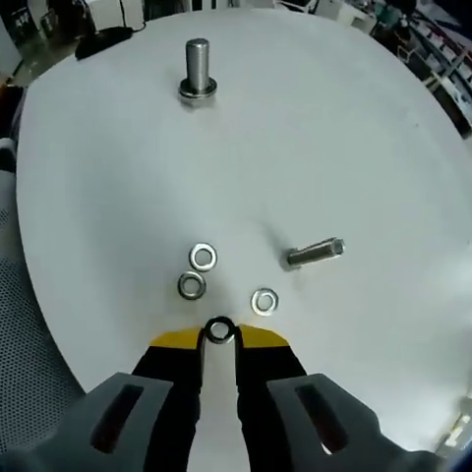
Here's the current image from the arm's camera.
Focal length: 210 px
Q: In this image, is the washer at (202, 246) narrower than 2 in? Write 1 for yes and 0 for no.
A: 1
